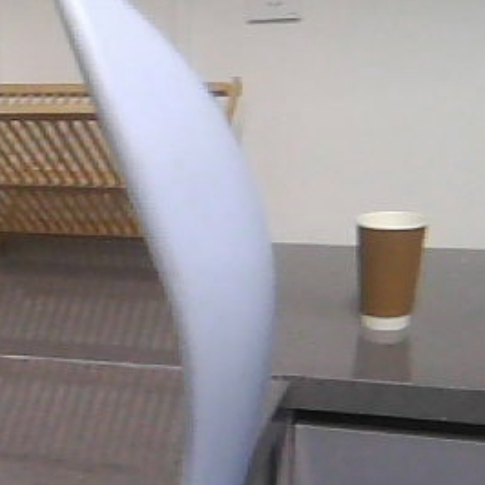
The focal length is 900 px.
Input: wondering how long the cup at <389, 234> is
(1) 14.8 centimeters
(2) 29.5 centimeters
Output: (1)
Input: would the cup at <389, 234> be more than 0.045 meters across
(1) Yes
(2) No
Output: (1)
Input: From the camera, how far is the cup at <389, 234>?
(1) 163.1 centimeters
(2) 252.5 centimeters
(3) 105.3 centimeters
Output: (3)
